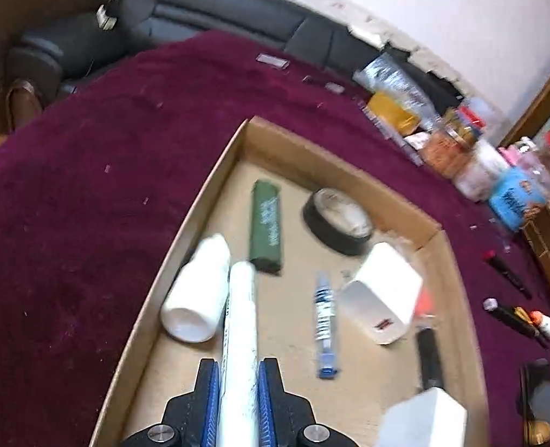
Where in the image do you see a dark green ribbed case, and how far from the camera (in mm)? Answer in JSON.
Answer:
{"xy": [265, 228], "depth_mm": 201}

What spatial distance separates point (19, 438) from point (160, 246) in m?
0.118

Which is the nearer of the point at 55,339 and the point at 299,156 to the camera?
the point at 55,339

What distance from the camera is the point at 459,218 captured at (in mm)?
457

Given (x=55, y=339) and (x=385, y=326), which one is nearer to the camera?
(x=55, y=339)

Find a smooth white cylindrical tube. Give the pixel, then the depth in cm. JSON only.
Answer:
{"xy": [239, 353], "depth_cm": 12.5}

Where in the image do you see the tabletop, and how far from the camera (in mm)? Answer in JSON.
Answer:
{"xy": [16, 299], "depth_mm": 110}

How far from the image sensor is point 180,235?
0.459ft

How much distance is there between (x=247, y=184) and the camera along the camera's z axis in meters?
0.246

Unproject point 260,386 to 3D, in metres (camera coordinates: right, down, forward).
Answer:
(-0.004, 0.055, 0.103)

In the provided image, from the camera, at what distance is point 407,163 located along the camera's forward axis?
488mm

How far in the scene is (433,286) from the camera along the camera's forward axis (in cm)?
25.9

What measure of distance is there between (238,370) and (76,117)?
22.1 centimetres

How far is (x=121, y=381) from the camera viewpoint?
0.092 metres

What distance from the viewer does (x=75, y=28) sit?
95.0 cm

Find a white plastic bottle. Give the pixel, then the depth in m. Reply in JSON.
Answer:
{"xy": [195, 293], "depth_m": 0.134}

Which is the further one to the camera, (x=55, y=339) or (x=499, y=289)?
(x=499, y=289)

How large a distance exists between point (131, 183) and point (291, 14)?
1.424 m

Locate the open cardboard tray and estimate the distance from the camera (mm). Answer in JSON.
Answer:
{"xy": [179, 239], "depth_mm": 139}

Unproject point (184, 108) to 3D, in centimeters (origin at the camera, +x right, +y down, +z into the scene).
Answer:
(-8.0, -11.1, 29.0)

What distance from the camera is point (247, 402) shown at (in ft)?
0.339

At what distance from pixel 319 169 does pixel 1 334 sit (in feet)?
0.789

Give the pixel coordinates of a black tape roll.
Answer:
(338,223)
